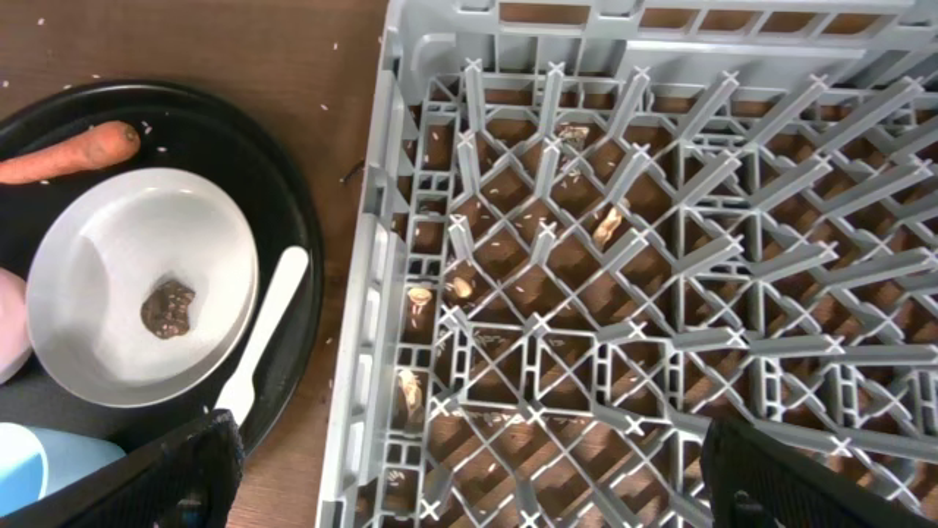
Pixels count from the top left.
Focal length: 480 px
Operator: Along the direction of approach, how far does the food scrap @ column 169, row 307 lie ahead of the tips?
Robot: 24 cm
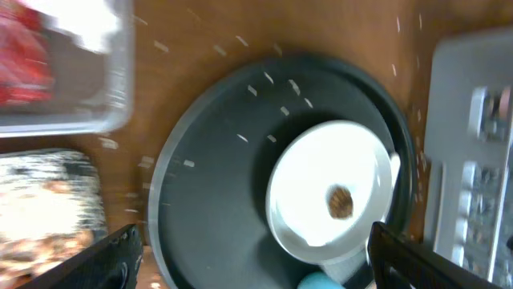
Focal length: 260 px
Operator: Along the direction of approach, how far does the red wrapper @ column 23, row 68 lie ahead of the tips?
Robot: 16 cm
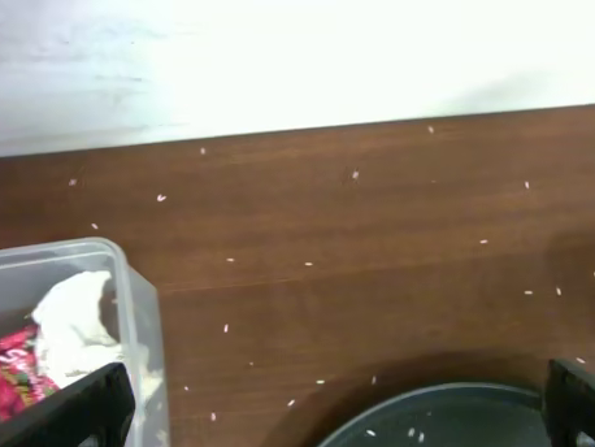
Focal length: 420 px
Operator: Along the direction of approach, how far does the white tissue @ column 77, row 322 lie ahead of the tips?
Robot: 17 cm
